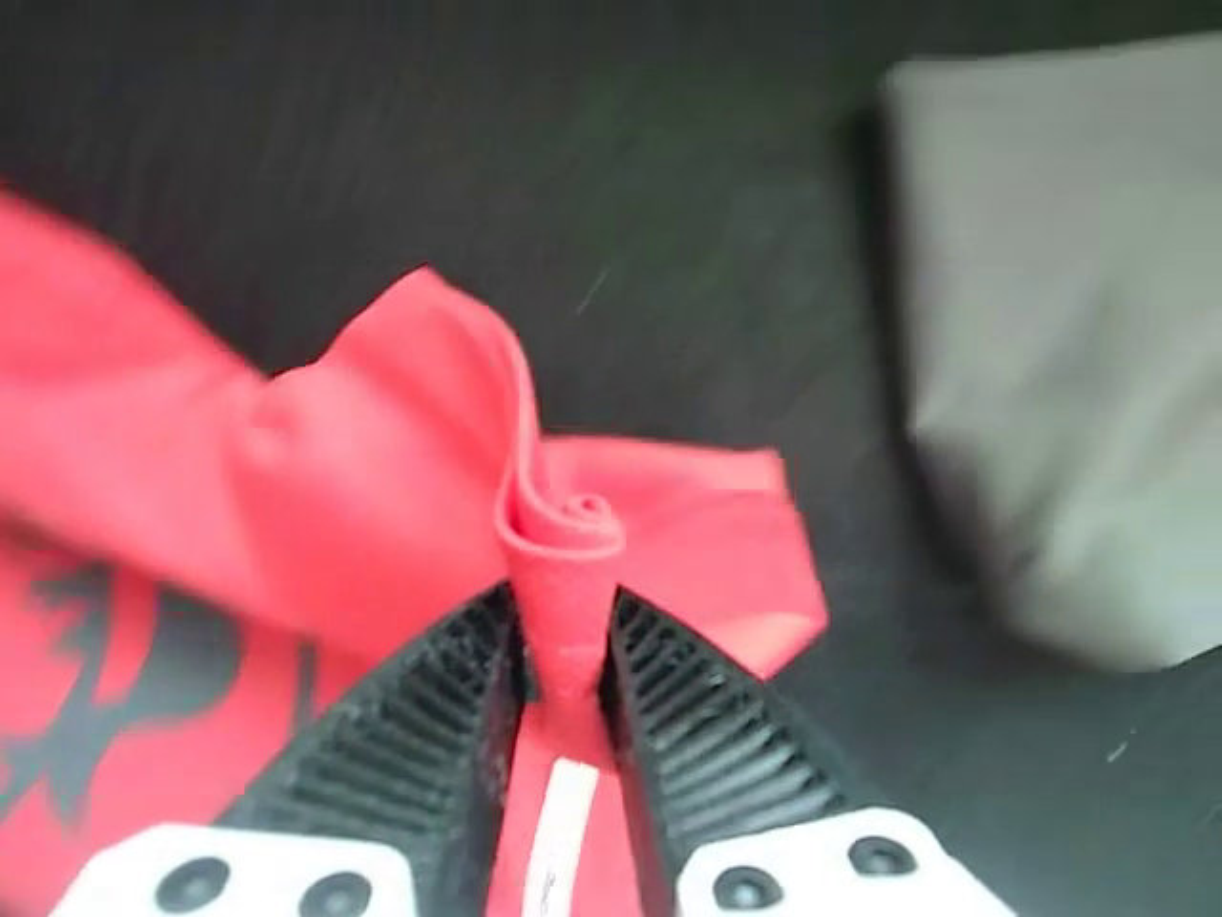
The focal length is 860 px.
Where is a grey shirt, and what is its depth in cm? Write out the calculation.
Pixel: (1051, 325)
Endpoints: (1051, 54), (1051, 648)
Size in pixels = 648 - 54 = 594 px
Real size: about 15.4 cm
Depth = focal length * real size / size in pixels = 860 * 15.4 / 594 = 22.3 cm
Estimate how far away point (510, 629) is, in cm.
11.7
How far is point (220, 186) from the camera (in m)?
0.227
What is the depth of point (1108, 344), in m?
0.219
